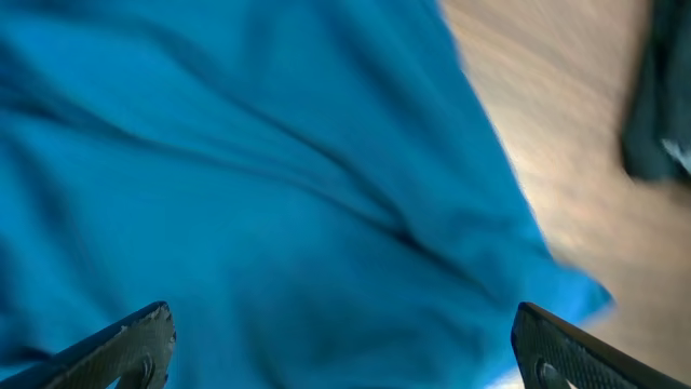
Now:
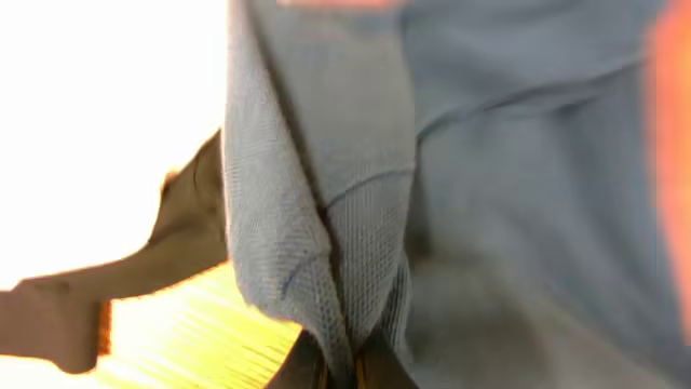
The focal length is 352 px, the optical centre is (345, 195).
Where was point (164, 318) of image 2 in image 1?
out of view
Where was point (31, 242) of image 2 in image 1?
out of view
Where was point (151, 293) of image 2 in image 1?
out of view
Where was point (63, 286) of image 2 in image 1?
out of view
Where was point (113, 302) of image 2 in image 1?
out of view
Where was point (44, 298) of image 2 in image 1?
out of view
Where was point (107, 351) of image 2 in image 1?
out of view
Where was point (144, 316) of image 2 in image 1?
out of view
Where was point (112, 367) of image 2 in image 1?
out of view
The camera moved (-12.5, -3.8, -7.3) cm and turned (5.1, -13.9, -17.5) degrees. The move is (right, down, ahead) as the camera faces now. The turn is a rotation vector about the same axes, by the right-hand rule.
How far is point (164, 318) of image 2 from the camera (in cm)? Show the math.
Same point in image 1: out of view, so can't triangulate
Depth by eye: about 26.9 cm
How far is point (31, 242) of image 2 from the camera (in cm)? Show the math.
Same point in image 1: out of view, so can't triangulate
Depth by eye: about 22.6 cm
